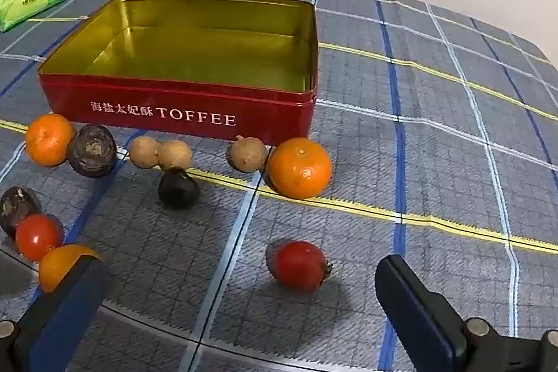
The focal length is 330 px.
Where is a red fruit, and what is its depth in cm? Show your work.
Position in the image: (301, 267)
Endpoints: (284, 285), (316, 246)
Size in the image = sqrt((316 - 284)^2 + (285 - 246)^2) = 50 px
Actual size ≈ 2.7 cm
Distance from the camera = focal length * actual size / size in the image = 330 * 2.7 / 50 = 17.8 cm
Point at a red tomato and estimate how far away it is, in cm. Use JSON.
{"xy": [37, 234], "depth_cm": 16.9}
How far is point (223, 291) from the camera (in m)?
0.176
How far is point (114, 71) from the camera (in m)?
0.315
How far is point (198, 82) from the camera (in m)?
0.214
